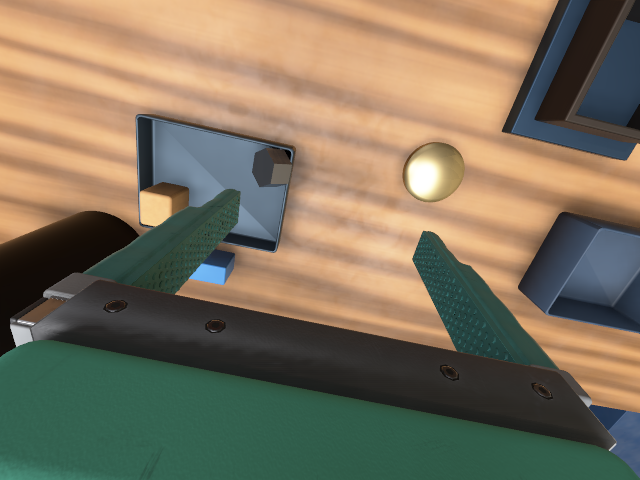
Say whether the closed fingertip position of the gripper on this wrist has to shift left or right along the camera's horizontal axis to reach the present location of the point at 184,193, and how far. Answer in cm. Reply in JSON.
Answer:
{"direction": "left", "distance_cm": 16.8}

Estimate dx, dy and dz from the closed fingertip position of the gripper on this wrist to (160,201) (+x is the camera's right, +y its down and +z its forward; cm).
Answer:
(-18.0, -3.2, 11.0)

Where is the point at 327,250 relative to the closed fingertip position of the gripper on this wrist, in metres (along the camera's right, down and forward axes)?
(0.004, 0.024, 0.190)

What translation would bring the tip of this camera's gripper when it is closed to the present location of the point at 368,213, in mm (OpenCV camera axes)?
(56, -24, 168)

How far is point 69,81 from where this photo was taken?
32.1 centimetres

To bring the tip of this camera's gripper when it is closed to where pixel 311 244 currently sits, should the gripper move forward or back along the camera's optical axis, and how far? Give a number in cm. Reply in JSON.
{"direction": "forward", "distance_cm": 18.7}

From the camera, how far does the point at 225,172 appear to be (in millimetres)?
355

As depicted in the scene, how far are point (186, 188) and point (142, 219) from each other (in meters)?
0.061

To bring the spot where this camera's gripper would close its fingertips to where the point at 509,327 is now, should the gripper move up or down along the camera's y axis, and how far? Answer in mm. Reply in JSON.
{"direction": "down", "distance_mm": 44}

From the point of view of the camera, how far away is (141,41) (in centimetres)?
30.5

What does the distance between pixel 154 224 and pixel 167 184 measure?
0.054 metres

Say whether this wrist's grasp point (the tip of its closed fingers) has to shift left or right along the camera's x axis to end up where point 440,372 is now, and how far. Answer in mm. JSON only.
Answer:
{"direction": "right", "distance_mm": 23}

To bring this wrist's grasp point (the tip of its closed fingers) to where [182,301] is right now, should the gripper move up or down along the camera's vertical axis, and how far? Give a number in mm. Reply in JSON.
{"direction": "down", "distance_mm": 26}

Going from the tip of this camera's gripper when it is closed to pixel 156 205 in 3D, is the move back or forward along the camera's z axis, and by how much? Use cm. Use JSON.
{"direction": "forward", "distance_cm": 11.2}

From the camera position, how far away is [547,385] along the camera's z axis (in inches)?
2.96

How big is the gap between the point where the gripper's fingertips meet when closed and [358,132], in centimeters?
17.7

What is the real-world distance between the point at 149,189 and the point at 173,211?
3.4cm

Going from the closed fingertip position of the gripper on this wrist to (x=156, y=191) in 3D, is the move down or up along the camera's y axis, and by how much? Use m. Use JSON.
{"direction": "up", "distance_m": 0.044}

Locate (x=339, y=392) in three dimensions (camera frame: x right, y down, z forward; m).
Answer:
(0.004, 0.033, 0.062)

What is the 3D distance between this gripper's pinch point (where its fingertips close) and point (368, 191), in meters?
0.173
